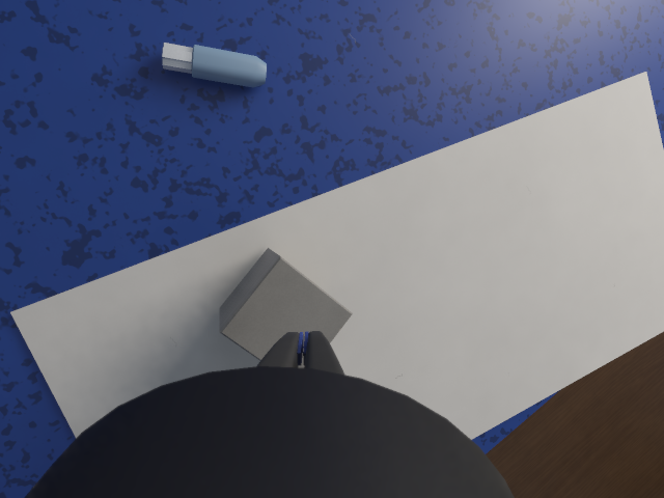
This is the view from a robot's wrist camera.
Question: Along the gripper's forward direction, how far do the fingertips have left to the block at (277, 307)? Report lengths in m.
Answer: The approach-axis offset between the TCP and the block at (277, 307) is 0.042 metres.

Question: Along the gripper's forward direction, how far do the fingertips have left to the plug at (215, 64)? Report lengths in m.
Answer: The approach-axis offset between the TCP and the plug at (215, 64) is 0.100 metres.

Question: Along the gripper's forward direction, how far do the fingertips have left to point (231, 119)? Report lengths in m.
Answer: The approach-axis offset between the TCP and point (231, 119) is 0.110 metres.

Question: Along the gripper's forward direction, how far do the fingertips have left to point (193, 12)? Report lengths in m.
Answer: The approach-axis offset between the TCP and point (193, 12) is 0.115 metres.

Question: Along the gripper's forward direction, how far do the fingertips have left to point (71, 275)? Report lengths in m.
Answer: The approach-axis offset between the TCP and point (71, 275) is 0.074 metres.

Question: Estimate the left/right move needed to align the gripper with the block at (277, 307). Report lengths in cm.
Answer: To line the gripper up with the block at (277, 307), it needs to move 1.5 centimetres to the left.

